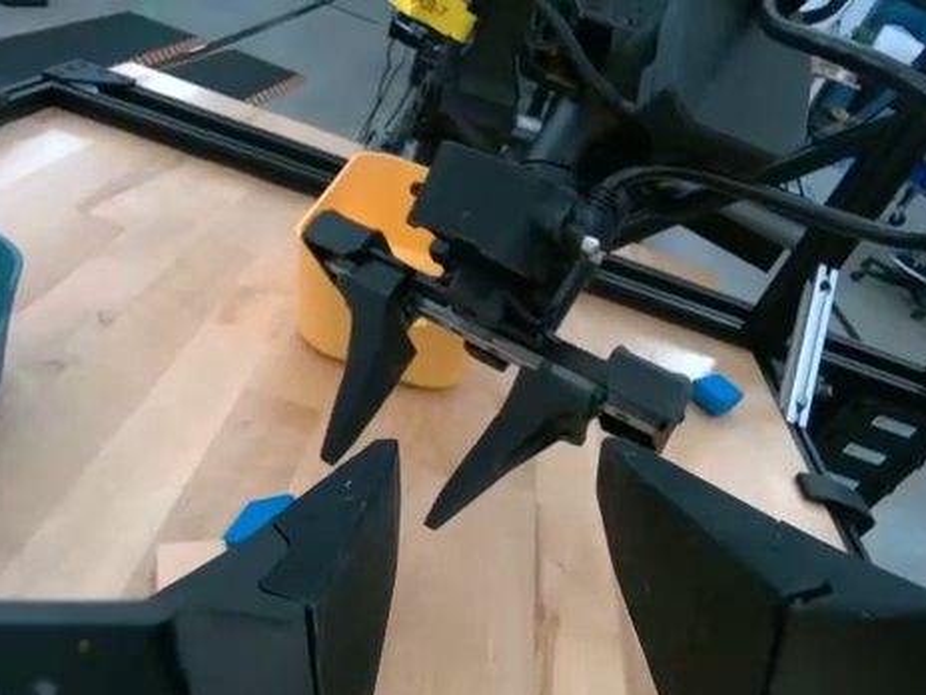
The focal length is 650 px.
Operator: Fingertips to the yellow bin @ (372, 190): how far? Roughly is fine. Use a full sentence.
Robot: The yellow bin lies roughly 445 mm from the fingertips.
